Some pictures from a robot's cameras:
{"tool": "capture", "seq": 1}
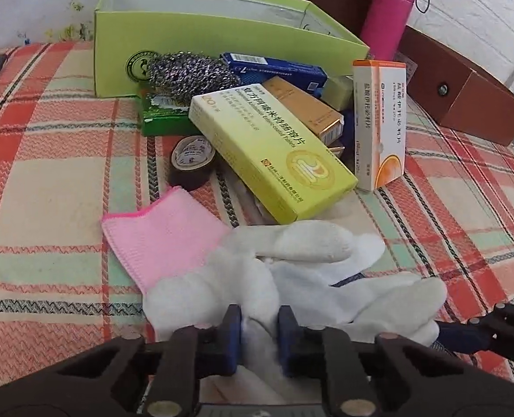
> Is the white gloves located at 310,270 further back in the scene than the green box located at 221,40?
no
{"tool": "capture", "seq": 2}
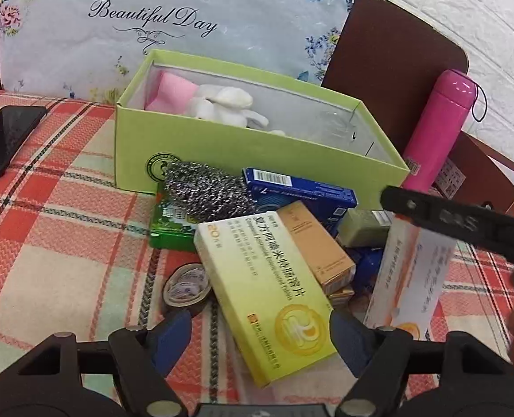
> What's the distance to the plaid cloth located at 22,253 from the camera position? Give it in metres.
0.209
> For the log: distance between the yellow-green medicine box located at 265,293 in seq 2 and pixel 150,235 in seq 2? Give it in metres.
0.103
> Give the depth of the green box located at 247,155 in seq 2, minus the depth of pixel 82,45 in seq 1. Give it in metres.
-0.067
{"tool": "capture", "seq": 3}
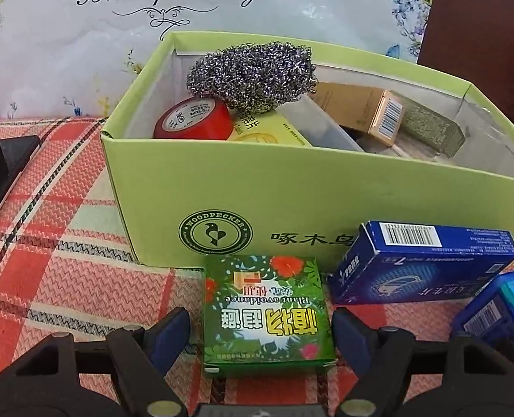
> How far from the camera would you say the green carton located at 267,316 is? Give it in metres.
0.146
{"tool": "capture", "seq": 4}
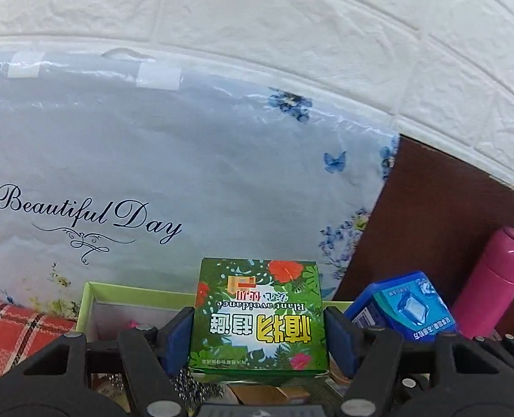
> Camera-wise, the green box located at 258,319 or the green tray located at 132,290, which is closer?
green box
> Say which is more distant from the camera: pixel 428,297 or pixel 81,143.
pixel 81,143
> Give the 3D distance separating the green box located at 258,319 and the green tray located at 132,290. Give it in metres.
0.140
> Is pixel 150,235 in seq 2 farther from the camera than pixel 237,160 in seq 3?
yes
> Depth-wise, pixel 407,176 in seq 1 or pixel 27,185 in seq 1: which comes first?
pixel 27,185 in seq 1
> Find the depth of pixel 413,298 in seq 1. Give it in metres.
0.152
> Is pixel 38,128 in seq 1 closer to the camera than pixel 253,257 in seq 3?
no
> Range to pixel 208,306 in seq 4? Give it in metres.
0.138
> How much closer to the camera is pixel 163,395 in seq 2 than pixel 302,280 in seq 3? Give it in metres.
0.102
